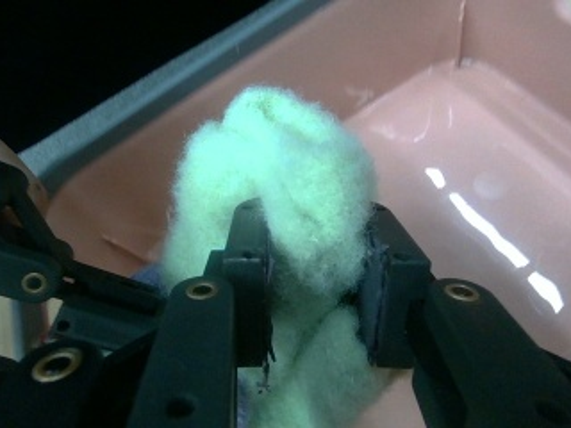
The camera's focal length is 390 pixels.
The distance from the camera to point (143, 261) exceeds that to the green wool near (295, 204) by 16 cm.
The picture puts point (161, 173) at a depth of 21 cm.
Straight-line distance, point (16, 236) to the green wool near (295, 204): 7 cm.
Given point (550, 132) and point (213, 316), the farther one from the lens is point (550, 132).
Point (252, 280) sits 7 cm from the camera.
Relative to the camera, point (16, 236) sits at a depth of 9 cm.
